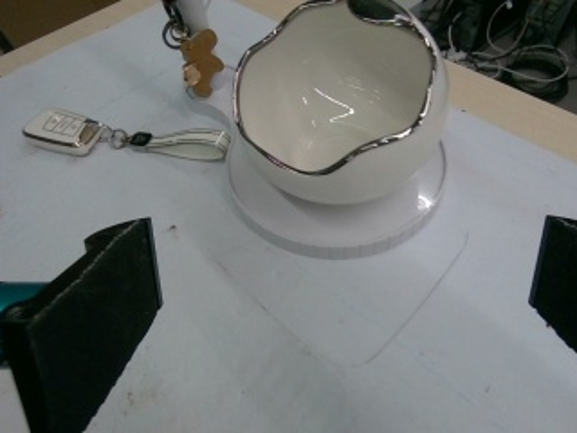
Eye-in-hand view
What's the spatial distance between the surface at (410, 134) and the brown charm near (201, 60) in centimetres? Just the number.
19.8
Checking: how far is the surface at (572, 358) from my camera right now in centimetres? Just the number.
21.4
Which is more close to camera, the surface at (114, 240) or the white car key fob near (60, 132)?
surface at (114, 240)
